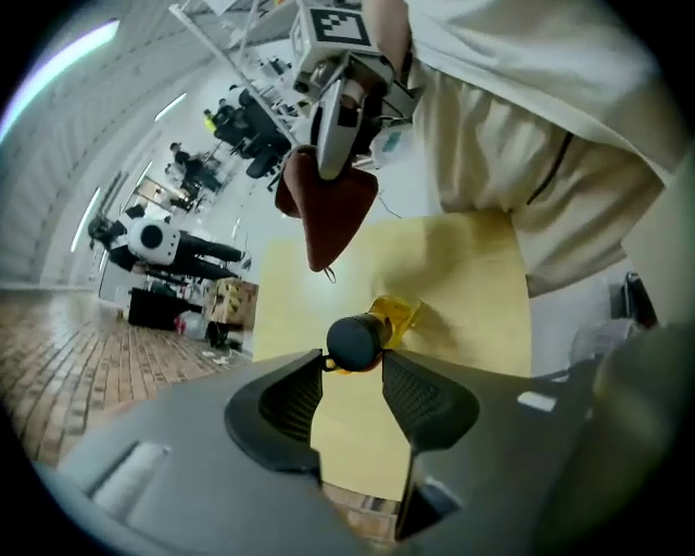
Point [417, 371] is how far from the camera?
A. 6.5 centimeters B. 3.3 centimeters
A
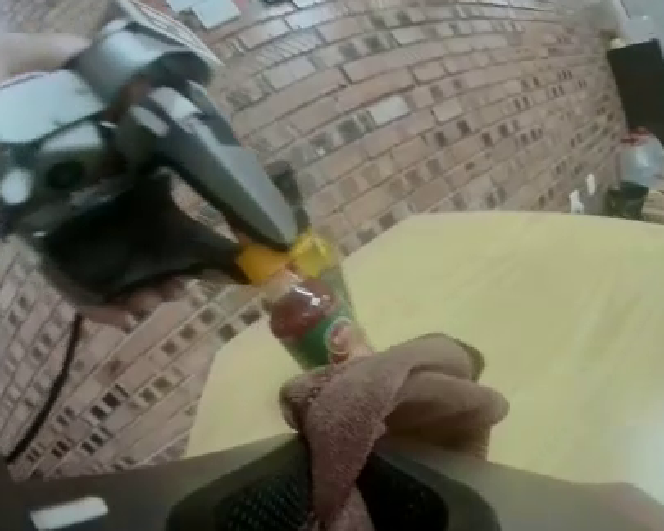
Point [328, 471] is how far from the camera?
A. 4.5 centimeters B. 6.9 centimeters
B
